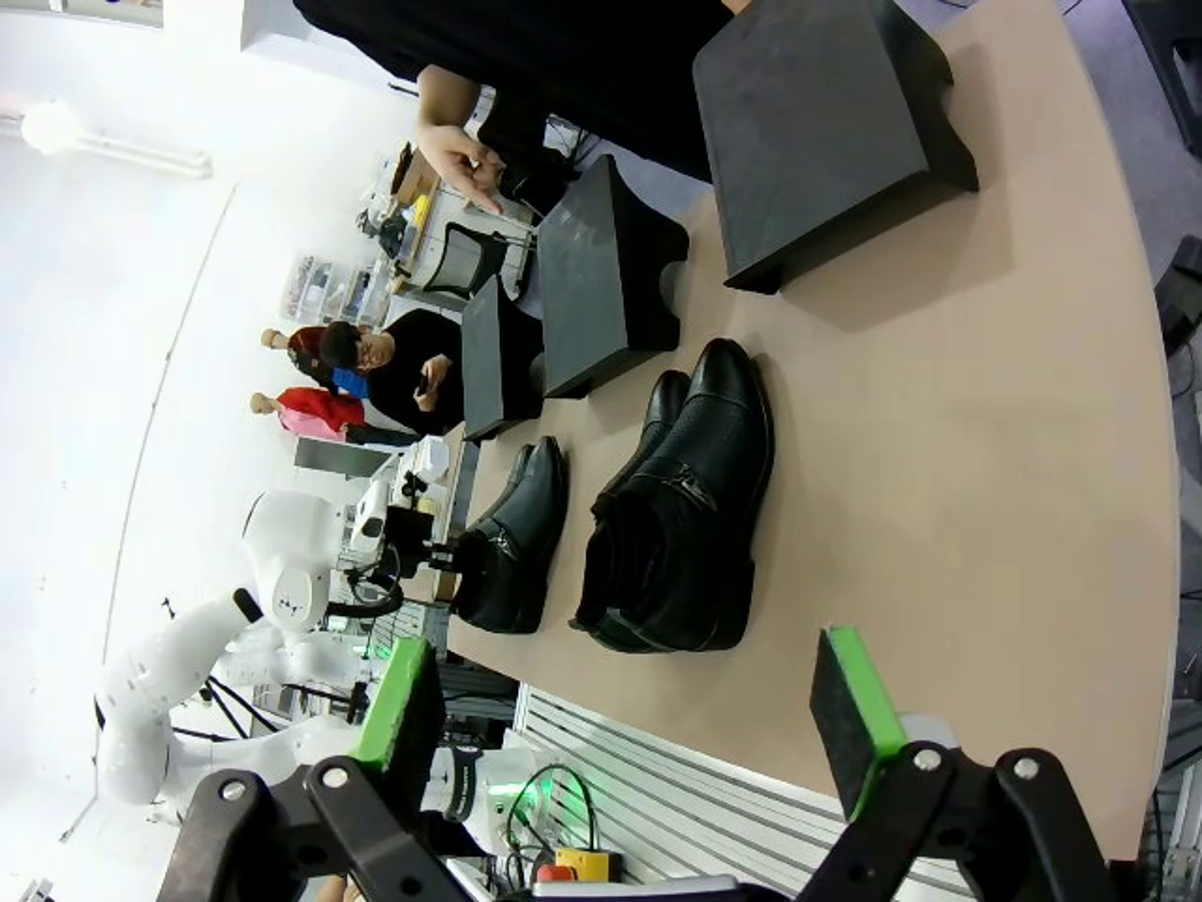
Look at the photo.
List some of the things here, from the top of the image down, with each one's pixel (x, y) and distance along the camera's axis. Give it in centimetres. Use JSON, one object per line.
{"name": "black office chair", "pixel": [470, 260], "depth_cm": 441.2}
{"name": "black leather shoe", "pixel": [669, 393], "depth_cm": 63.1}
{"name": "black leather shoe", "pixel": [504, 559], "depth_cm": 84.6}
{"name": "black leather shoe", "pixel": [669, 562], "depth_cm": 49.3}

